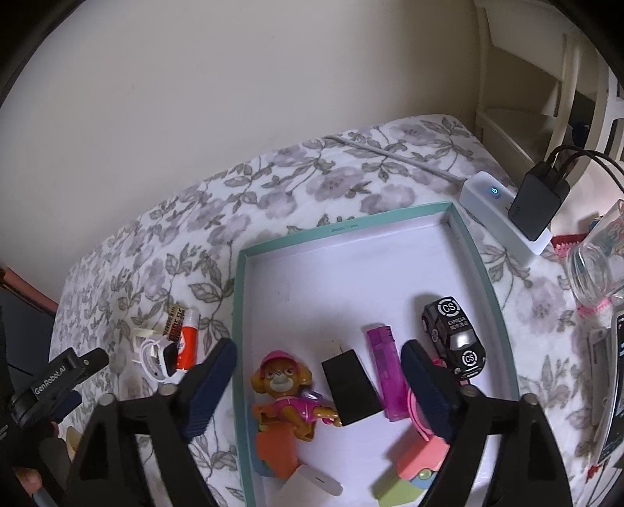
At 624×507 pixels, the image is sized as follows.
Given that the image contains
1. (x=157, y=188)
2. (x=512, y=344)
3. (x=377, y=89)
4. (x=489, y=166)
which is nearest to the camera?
(x=512, y=344)

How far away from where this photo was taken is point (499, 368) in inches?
5.74

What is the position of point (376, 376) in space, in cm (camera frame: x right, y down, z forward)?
(4.9, 8.3, 18.0)

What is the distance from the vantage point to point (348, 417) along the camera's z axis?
0.137m

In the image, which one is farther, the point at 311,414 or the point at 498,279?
the point at 498,279

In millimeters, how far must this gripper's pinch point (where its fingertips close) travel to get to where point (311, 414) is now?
73

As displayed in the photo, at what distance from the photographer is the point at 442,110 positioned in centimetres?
32.5

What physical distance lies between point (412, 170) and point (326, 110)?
184mm

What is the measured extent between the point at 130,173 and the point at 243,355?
46.3 centimetres

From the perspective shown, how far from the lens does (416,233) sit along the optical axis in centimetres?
22.9

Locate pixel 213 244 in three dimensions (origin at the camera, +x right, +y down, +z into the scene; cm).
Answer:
(-14.1, -4.1, 30.6)

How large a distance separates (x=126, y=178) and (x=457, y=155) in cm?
62.0

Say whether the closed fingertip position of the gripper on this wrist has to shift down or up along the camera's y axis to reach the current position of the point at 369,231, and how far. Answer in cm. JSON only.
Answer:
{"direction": "up", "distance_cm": 8.0}

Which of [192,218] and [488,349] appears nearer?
[488,349]

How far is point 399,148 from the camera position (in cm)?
29.8

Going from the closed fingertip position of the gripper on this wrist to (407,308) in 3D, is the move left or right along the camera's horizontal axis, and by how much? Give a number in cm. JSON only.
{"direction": "right", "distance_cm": 7.9}

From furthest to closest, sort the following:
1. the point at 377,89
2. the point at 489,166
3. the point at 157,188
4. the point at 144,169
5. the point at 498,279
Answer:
the point at 157,188, the point at 144,169, the point at 377,89, the point at 489,166, the point at 498,279

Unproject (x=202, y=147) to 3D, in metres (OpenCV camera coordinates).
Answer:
(-0.205, -0.231, 0.354)

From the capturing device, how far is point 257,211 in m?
0.310

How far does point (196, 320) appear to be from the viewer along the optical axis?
0.825 ft

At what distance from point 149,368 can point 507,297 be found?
15.64 inches

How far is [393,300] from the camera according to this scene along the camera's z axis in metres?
0.206

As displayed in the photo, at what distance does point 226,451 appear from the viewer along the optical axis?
180mm

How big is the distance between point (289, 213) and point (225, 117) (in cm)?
22.3

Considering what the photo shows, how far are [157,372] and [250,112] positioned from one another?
1.335 ft

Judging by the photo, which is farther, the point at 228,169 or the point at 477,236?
the point at 228,169

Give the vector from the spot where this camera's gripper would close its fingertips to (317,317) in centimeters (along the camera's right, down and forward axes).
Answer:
(-0.1, 0.3, 8.9)
